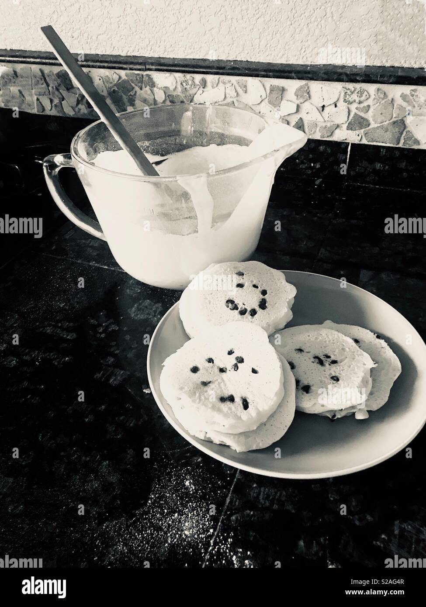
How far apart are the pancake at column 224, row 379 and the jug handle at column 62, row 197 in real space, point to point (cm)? approximately 28 cm
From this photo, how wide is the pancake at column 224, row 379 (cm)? approximately 9 cm
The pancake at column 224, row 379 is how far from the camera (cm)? approximately 49 cm
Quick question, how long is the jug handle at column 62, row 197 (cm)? approximately 10 cm
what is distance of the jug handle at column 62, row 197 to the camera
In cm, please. approximately 64 cm
